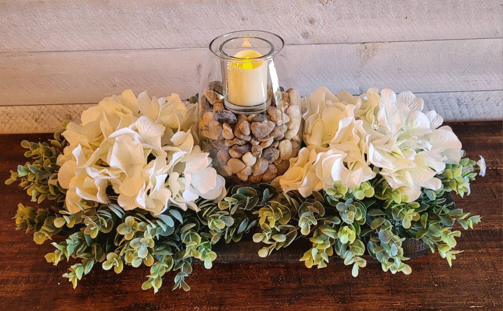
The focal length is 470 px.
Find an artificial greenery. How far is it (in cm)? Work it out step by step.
Location: (238, 217)
Edge pixels: (16, 224), (477, 221)
Apparent span = sqrt((477 - 16)**2 + (224 - 221)**2) = 461 px
Actual span ~ 54.0 cm
Distance from the camera = focal length * actual span / apparent span = 470 * 54.0 / 461 = 55.1 cm
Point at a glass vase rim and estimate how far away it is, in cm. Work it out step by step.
Location: (239, 60)
Edge pixels: (208, 47), (284, 45)
Apparent span = sqrt((284 - 208)**2 + (47 - 45)**2) = 76 px
Actual span ~ 8.9 cm
Distance from the camera = focal length * actual span / apparent span = 470 * 8.9 / 76 = 55.0 cm
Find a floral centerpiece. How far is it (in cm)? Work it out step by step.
Location: (192, 207)
Edge pixels: (9, 182), (481, 172)
Apparent span = sqrt((481 - 9)**2 + (182 - 172)**2) = 472 px
Actual span ~ 56.3 cm
Distance from the camera = focal length * actual span / apparent span = 470 * 56.3 / 472 = 56.1 cm
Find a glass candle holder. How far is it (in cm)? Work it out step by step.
Location: (250, 107)
Edge pixels: (245, 31), (254, 182)
Apparent span = sqrt((254 - 245)**2 + (182 - 31)**2) = 151 px
Actual span ~ 18.3 cm
Distance from the camera = focal length * actual span / apparent span = 470 * 18.3 / 151 = 57.0 cm
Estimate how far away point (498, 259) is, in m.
0.59
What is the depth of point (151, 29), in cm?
70.3
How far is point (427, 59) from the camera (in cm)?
75.2
